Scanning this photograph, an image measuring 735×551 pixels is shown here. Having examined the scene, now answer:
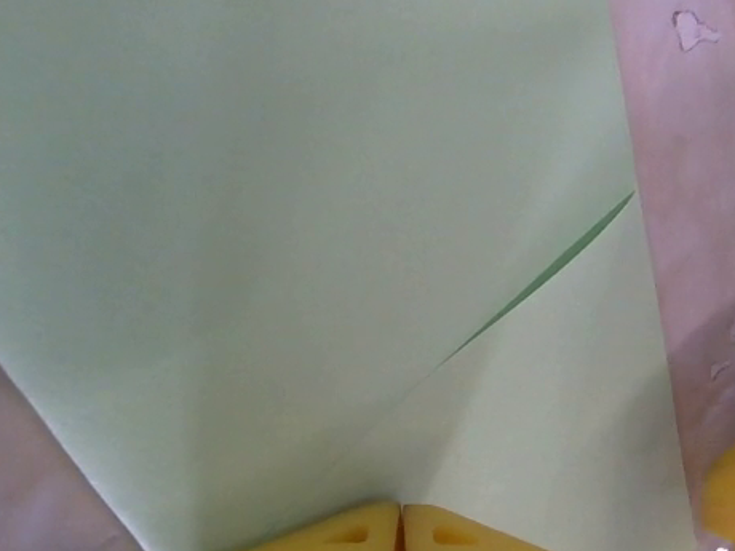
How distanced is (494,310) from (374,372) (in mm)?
24

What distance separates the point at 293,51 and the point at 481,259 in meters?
0.04

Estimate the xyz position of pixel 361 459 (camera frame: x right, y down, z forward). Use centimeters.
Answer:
(-0.1, 2.6, 8.7)

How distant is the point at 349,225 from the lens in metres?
0.08

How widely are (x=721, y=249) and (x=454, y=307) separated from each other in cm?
8.0

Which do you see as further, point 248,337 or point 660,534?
point 660,534

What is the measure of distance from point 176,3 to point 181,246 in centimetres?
2.4

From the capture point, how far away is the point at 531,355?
0.10m

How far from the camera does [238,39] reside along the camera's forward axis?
6.8cm

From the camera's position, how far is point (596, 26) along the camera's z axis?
100 mm

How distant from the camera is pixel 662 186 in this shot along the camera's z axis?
0.12 meters

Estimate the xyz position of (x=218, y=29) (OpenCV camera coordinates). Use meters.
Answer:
(-0.015, -0.026, 0.067)

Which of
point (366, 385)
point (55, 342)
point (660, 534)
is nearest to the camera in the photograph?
point (55, 342)

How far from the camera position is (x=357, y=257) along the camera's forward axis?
0.267ft

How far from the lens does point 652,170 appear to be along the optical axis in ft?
0.38

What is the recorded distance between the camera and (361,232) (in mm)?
81

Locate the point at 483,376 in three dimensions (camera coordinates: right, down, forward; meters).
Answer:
(0.018, 0.016, 0.099)

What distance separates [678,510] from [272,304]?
124mm

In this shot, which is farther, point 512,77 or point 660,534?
point 660,534

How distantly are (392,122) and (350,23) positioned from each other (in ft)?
0.04

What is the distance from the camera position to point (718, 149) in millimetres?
128

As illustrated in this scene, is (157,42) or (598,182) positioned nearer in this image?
(157,42)

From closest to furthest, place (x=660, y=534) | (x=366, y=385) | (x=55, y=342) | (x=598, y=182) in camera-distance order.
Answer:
(x=55, y=342)
(x=366, y=385)
(x=598, y=182)
(x=660, y=534)
